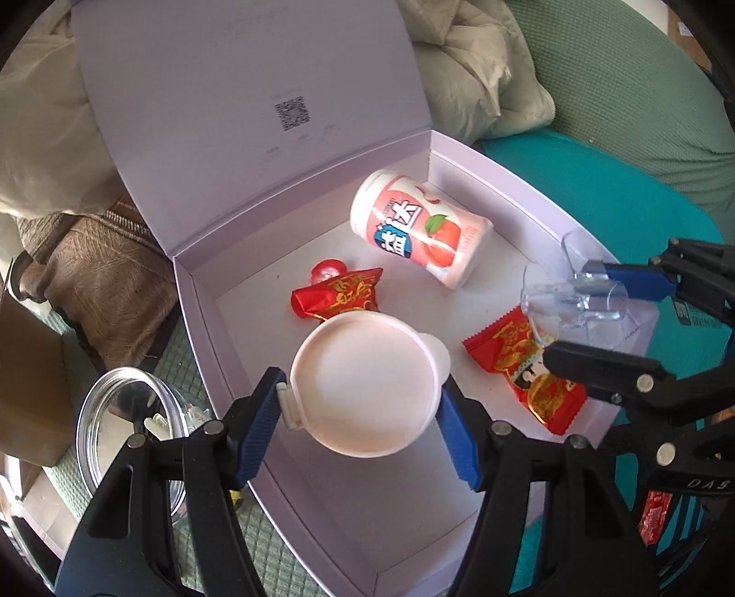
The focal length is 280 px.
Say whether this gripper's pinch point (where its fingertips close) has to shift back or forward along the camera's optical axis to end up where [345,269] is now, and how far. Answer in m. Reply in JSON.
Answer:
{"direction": "forward", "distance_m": 0.035}

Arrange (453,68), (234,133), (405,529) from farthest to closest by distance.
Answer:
(453,68)
(234,133)
(405,529)

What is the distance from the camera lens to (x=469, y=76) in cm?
20.1

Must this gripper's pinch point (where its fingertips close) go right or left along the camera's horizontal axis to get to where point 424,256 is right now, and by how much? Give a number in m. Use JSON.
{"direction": "right", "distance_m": 0.038}

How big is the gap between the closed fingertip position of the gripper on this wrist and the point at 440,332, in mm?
64

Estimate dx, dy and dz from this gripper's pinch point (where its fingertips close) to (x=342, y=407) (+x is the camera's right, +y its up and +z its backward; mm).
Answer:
(-6, -7, 32)

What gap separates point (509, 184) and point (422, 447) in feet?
0.590

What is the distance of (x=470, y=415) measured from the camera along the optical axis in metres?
0.081

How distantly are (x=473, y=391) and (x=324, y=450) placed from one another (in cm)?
9.1

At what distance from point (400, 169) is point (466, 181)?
0.178 ft

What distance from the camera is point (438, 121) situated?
0.678 ft

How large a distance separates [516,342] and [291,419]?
0.123m

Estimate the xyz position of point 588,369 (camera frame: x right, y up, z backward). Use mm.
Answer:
(86, -28, -77)

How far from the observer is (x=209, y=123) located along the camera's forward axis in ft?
0.408

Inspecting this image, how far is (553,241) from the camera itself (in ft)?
0.521

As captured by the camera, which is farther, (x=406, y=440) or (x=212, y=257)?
(x=212, y=257)

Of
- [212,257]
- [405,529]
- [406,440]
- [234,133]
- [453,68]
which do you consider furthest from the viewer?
[453,68]

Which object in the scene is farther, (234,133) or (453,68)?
(453,68)

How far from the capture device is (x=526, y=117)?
0.858 feet

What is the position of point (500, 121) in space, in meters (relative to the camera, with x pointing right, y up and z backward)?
(0.173, 0.210, -0.264)

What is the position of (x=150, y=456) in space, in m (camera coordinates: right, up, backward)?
(-0.061, -0.048, -0.055)

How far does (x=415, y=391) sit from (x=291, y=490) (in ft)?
0.249

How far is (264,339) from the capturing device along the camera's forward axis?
17.5 centimetres

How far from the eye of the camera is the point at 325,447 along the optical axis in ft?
0.455

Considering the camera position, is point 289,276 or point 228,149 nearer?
point 228,149

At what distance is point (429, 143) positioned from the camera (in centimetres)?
20.9

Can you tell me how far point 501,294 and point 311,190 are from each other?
14.8cm
